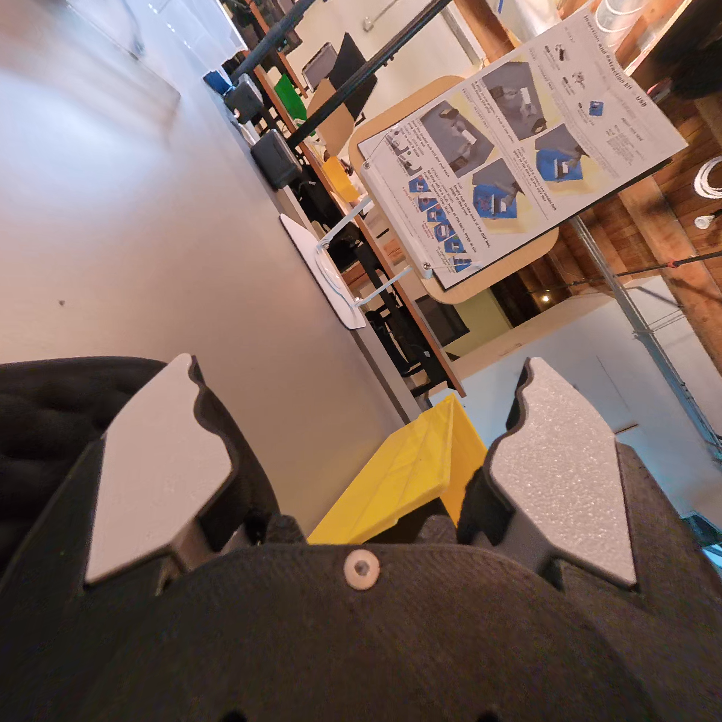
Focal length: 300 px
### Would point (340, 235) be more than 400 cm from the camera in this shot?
No.

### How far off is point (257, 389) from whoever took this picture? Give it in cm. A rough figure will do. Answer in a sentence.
The range from the camera to point (257, 389) is 22 cm.

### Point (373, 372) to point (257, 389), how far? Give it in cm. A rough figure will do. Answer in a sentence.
The vector from point (373, 372) to point (257, 389) has a length of 30 cm.

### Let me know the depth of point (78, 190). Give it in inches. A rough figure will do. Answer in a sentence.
The range from the camera to point (78, 190) is 7 in.

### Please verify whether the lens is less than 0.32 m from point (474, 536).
Yes.

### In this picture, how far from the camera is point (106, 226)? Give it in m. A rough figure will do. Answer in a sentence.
The z-distance from the camera to point (106, 226) is 0.18 m.

